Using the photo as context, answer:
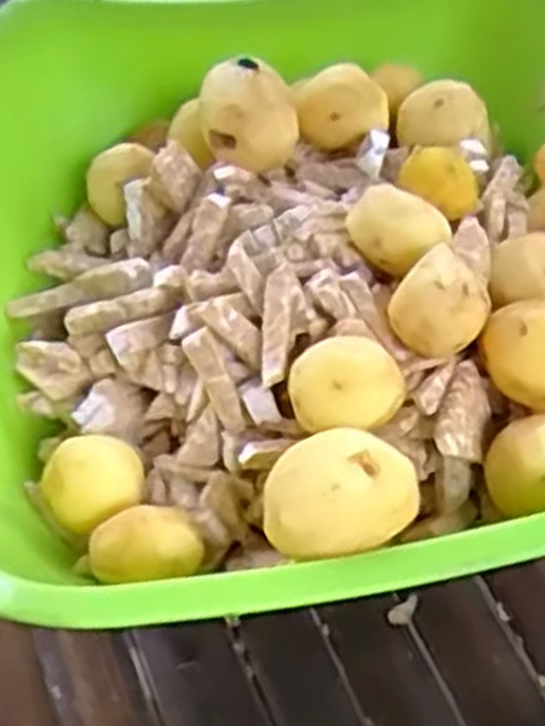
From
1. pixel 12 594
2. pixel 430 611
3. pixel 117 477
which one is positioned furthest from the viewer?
pixel 430 611

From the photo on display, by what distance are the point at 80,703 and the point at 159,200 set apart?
7.22 inches

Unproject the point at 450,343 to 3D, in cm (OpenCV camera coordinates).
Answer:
(5.4, -0.6, 31.4)

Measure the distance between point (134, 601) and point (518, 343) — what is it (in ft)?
0.45

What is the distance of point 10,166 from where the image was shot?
41.5 cm

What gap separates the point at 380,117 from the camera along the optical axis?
40.9cm

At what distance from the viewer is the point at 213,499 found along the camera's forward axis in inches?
13.11

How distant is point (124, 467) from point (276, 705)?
0.10 metres

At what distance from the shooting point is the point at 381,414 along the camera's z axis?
1.004 ft

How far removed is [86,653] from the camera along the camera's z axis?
1.175 feet

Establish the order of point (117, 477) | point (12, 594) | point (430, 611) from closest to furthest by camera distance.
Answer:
point (12, 594)
point (117, 477)
point (430, 611)

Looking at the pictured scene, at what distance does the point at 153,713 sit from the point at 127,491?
0.08 metres

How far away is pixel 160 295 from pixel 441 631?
0.15 metres

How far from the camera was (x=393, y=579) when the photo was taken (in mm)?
280

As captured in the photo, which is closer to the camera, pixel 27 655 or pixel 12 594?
pixel 12 594

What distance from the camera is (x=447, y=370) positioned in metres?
0.32

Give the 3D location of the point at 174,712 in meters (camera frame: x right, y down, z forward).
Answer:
(-0.032, 0.117, 0.348)

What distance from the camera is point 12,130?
0.41 m

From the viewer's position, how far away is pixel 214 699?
1.146ft

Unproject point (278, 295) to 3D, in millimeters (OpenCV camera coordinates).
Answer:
(2, -21, 326)

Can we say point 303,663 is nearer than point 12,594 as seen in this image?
No

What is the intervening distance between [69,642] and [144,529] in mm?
80

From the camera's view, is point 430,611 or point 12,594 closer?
point 12,594
